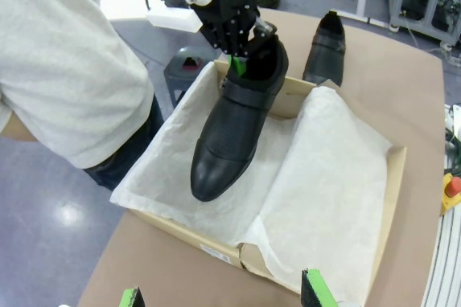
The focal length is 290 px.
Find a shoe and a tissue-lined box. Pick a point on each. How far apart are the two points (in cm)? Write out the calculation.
Shoe: at (227, 142), depth ≈ 39.5 cm
Tissue-lined box: at (243, 256), depth ≈ 38.2 cm
Gap in the image plane ≈ 15.5 cm
Depth gap = 39.5 − 38.2 = 1.3 cm
Straight-line distance = √(gap in the image plane² + depth gap²) = √(15.5² + 1.3²) = 15.6 cm
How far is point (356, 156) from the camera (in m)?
0.49
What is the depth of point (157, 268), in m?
0.52
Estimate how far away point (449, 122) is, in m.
0.62
